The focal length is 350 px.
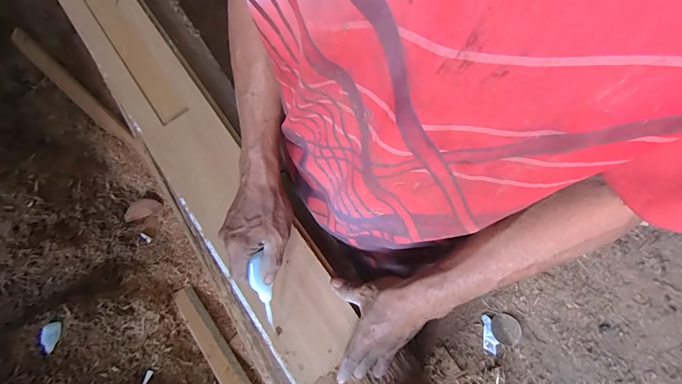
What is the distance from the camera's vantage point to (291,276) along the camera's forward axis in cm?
50.7

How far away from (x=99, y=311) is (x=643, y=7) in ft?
3.52

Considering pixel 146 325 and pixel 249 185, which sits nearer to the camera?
pixel 249 185

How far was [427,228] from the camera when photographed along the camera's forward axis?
377 millimetres

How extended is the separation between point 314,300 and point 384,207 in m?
0.21

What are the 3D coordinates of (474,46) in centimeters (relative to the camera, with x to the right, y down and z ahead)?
(6.5, -7.1, 17.2)

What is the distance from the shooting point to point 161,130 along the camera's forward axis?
1.924ft

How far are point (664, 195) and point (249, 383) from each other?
97.4cm

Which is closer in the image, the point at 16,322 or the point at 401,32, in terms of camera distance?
the point at 401,32

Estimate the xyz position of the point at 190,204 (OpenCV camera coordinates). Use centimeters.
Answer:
(-23.6, 2.0, 55.5)

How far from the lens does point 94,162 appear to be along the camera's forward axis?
3.378 feet

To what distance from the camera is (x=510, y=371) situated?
43.28 inches

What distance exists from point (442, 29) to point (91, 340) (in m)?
1.04

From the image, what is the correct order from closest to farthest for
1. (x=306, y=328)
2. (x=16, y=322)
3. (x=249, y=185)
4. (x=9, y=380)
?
(x=249, y=185) → (x=306, y=328) → (x=9, y=380) → (x=16, y=322)

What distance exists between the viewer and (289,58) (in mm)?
302

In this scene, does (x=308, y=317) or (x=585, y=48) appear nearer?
(x=585, y=48)

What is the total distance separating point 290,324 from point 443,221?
0.873 ft

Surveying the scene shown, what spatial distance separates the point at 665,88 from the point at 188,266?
1.07 m

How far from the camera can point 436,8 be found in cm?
17.0

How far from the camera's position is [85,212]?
0.94 meters

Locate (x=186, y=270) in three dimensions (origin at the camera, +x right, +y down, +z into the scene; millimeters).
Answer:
(-444, 225, 1016)

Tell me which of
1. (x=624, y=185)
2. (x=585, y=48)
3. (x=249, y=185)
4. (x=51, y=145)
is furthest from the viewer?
(x=51, y=145)

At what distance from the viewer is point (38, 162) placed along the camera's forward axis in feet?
3.05
